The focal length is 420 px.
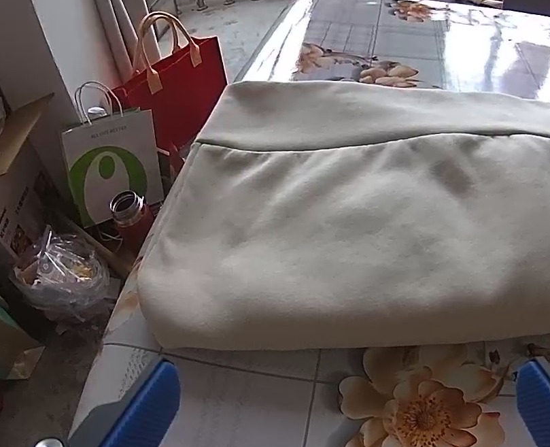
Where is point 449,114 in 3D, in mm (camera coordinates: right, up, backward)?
(136, 89, -304)

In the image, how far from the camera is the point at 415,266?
0.23 meters

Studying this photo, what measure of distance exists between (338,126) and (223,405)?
22.1cm

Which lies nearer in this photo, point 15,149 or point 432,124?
point 432,124

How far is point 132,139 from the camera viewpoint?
93.2cm

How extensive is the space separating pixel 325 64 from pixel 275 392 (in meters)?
0.37

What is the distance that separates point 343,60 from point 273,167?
23.0cm

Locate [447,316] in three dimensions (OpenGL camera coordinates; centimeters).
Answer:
(9.3, -5.0, -21.0)

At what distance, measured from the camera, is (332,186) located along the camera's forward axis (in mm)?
282

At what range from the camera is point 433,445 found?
0.19 meters

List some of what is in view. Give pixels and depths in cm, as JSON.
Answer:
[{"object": "white paper bag", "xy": [109, 171], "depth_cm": 92.5}, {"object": "red bag", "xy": [180, 77], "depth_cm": 110.2}, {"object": "beige garment", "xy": [445, 226], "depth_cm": 23.8}]

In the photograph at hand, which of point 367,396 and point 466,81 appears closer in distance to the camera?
point 367,396

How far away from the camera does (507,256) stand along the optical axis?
0.21m

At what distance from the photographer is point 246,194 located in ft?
0.98

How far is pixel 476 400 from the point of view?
0.667 feet

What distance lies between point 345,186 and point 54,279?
28.04 inches

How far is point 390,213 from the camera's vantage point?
0.25 metres

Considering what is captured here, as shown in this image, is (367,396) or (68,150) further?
(68,150)
